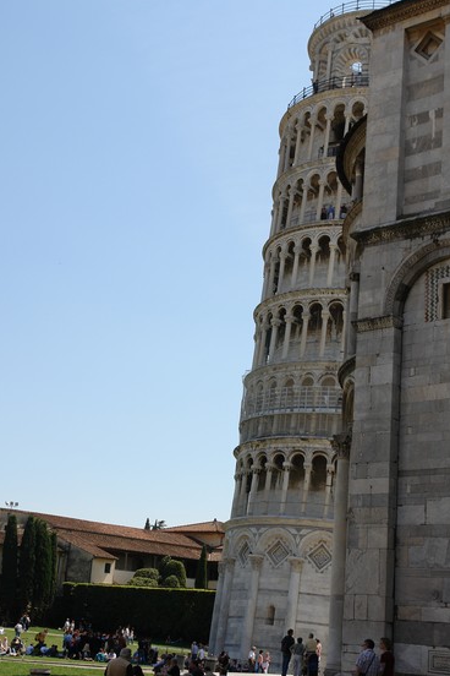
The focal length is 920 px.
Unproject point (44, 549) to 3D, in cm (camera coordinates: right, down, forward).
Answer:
(-1441, 1685, 7365)

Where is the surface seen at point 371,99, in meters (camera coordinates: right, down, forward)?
(3.76, -6.12, 23.83)

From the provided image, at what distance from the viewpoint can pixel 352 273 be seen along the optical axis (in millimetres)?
26056

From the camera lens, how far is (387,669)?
16491 millimetres

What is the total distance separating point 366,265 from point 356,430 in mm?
4078

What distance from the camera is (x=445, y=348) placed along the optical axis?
20535 mm

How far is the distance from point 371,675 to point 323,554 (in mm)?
42561

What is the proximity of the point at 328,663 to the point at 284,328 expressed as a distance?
39.8 meters

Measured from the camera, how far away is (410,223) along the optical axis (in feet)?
71.6

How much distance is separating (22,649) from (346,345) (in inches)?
829

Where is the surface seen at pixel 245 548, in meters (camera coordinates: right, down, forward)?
(1.34, 13.91, 60.98)

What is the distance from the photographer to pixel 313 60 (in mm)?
78206

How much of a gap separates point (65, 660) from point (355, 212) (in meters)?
23.3

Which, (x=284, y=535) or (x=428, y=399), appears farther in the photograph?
(x=284, y=535)

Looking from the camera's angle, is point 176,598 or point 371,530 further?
point 176,598

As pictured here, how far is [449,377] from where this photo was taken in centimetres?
2023

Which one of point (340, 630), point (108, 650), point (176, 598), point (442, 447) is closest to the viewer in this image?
point (442, 447)

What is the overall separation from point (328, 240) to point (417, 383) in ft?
151

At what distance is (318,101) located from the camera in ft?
232

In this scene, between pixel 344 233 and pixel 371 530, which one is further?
pixel 344 233

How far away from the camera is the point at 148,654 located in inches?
1652

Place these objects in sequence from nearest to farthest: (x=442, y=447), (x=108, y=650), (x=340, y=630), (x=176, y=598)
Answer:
(x=442, y=447), (x=340, y=630), (x=108, y=650), (x=176, y=598)

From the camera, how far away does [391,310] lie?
70.6 feet
